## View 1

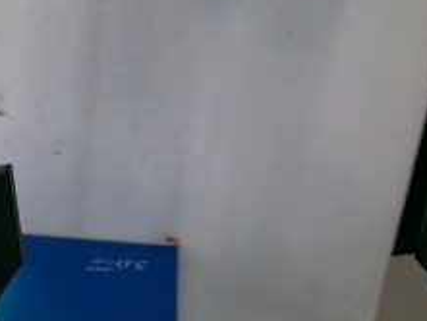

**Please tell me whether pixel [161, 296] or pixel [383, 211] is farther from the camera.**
Pixel [383, 211].

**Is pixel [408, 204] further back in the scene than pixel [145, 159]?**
Yes.

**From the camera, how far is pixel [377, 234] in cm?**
Approximately 28.2 centimeters.

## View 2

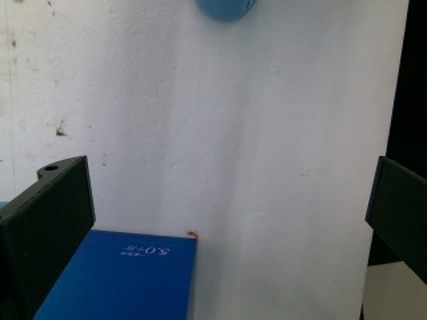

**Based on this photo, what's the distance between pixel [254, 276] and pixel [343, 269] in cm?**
Approximately 7.4 centimeters.

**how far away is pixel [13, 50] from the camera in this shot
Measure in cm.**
Approximately 21.7 centimeters.

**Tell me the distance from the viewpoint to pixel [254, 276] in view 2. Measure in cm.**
Approximately 24.3 centimeters.

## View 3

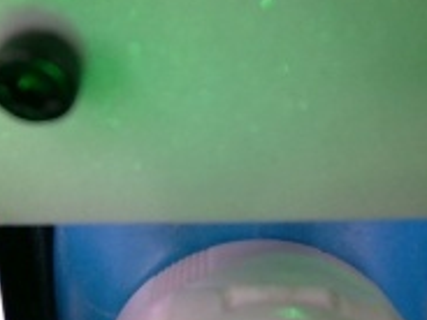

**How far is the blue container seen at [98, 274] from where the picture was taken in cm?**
Approximately 7.6 centimeters.

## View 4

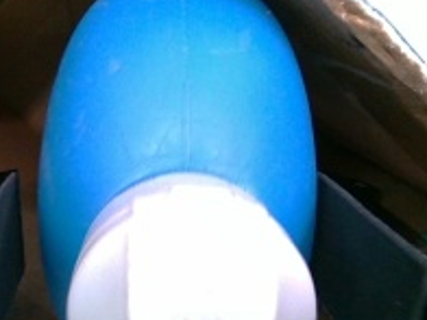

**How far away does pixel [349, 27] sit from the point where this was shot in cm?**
Approximately 8.5 centimeters.

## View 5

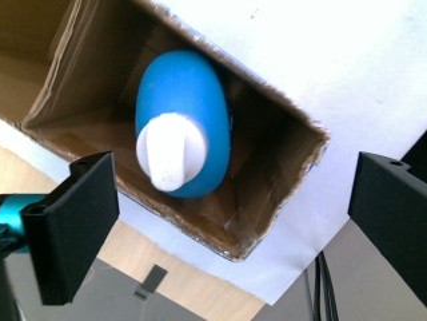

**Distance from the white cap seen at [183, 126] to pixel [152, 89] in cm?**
Approximately 4.0 centimeters.

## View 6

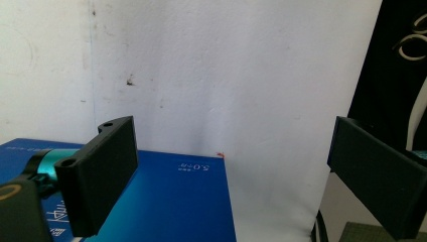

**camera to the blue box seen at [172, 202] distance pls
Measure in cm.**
Approximately 18.1 centimeters.

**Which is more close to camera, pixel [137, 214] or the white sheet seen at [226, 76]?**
Pixel [137, 214].

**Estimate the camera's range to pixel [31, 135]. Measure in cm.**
Approximately 25.2 centimeters.

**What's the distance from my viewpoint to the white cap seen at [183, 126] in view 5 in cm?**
Approximately 12.6 centimeters.

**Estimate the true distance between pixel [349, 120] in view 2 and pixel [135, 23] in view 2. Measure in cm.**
Approximately 17.7 centimeters.

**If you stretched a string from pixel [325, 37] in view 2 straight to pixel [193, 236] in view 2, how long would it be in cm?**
Approximately 18.4 centimeters.

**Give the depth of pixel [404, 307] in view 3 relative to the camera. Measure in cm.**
Approximately 8.0 centimeters.

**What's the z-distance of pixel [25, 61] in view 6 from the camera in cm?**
Approximately 22.9 centimeters.

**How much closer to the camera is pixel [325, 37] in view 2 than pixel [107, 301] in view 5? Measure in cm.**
102.2 centimeters.

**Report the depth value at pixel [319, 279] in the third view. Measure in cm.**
Approximately 6.6 centimeters.

